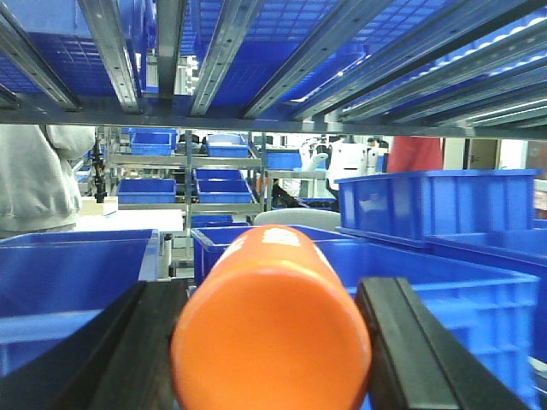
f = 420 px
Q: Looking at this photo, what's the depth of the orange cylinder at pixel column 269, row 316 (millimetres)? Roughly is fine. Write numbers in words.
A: ninety-four millimetres
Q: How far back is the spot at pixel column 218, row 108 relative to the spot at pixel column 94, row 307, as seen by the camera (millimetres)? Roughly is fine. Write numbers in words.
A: four hundred nine millimetres
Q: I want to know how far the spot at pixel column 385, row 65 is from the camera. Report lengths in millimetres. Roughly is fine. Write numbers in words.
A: seven hundred eight millimetres
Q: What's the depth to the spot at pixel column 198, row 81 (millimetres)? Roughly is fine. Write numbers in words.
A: eight hundred thirty-one millimetres
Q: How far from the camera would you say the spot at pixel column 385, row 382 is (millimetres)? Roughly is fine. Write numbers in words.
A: eighty-four millimetres
